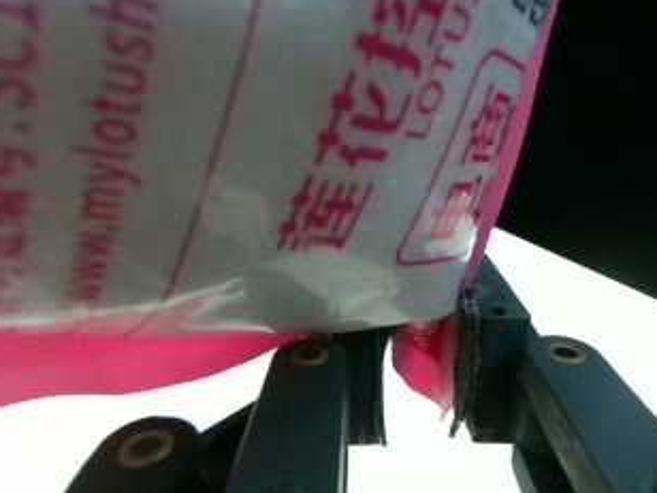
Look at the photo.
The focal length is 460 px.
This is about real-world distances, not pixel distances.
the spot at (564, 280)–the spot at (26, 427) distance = 239 mm
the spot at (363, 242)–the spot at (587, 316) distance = 195 mm
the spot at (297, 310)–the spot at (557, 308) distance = 189 mm
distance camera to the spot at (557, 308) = 216 mm
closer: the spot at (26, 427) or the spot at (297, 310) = The spot at (297, 310)
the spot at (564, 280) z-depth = 237 mm
